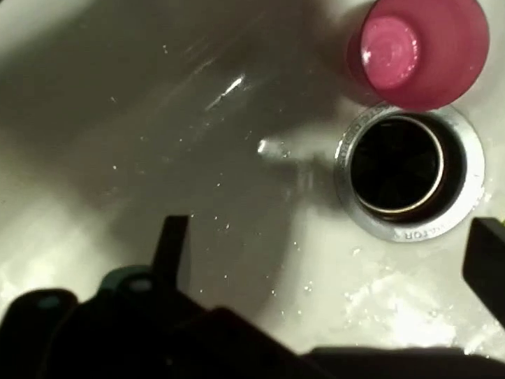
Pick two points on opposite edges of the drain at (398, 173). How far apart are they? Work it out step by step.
True span: about 11.0 cm
Opposite edges: (336, 172), (483, 175)
Span in the image = sqrt((483 - 336)^2 + (175 - 172)^2) = 147 px
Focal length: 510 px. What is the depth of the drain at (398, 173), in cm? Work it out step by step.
Distance = focal length * true span / span in the image = 510 * 11.0 / 147 = 38.2 cm
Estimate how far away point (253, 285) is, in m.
0.403
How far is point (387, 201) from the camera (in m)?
0.394
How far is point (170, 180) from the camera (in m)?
0.397
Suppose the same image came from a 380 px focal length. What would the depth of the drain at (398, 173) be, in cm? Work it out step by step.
Distance = focal length * true span / span in the image = 380 * 11.0 / 147 = 28.4 cm
